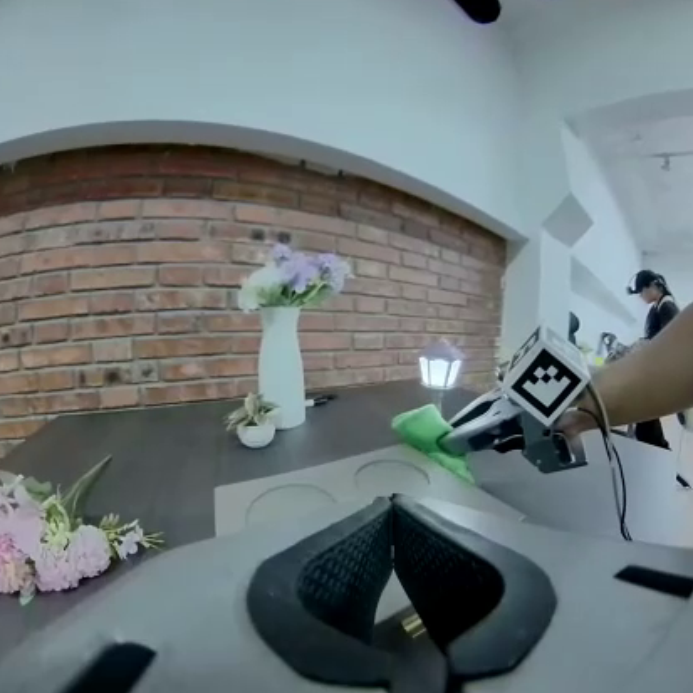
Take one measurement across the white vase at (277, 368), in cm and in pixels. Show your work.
Real span: about 8.5 cm
Opposite edges: (259, 368), (302, 368)
Span in the image = 302 - 259 = 43 px
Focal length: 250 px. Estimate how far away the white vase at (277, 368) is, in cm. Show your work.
Depth = focal length * real span / span in the image = 250 * 8.5 / 43 = 49.4 cm
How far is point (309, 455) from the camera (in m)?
0.387
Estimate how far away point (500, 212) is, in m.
0.893
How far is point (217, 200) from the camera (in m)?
0.514
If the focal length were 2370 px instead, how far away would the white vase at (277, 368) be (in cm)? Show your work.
Depth = focal length * real span / span in the image = 2370 * 8.5 / 43 = 468.5 cm
